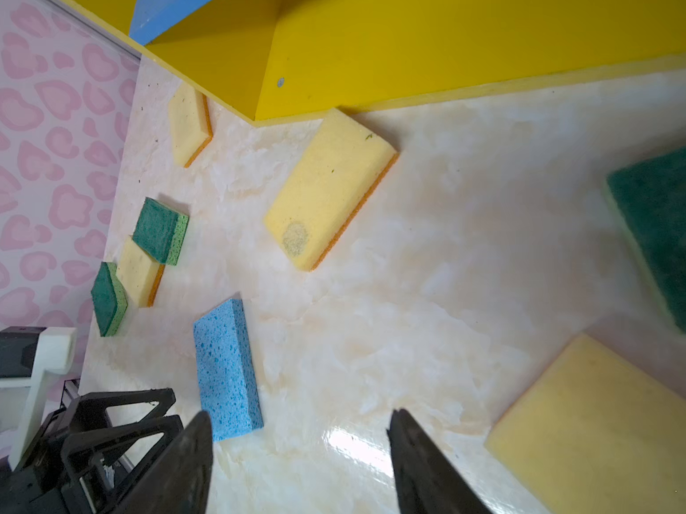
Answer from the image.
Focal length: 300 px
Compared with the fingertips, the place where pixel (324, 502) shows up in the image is lower.
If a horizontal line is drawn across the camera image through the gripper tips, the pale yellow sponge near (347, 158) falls above it.
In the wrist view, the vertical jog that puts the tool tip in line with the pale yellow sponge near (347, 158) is 2 in up.
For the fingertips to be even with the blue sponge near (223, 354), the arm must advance 7 in.
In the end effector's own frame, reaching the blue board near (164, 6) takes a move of 3 in left, 5 in up and 7 in forward.
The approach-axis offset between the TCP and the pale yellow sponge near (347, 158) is 7 in.
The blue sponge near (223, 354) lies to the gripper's left.
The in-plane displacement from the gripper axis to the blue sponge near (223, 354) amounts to 3 in left and 5 in down.
